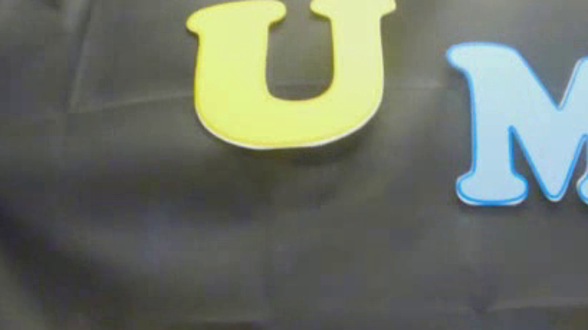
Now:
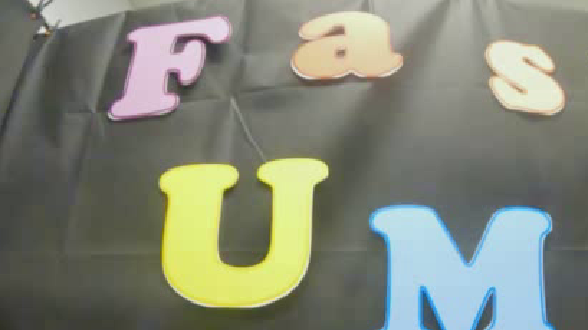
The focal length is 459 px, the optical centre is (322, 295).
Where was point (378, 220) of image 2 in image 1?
[456, 55]
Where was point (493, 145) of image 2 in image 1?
[566, 1]
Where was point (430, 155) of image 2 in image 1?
[502, 2]
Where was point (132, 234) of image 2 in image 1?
[155, 82]
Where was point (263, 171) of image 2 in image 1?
[317, 3]
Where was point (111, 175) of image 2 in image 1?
[125, 29]
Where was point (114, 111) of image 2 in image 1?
out of view
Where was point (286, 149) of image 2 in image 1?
out of view
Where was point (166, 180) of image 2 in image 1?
[196, 20]
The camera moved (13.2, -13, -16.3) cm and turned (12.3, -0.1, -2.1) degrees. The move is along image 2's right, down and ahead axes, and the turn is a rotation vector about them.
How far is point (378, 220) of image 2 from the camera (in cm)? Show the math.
In image 1: (456, 55)
Lens distortion: too large to triangulate
Depth by eye ~ 90.8 cm
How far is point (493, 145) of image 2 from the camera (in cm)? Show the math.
In image 1: (566, 1)
Lens distortion: too large to triangulate
Depth by eye ~ 92.1 cm
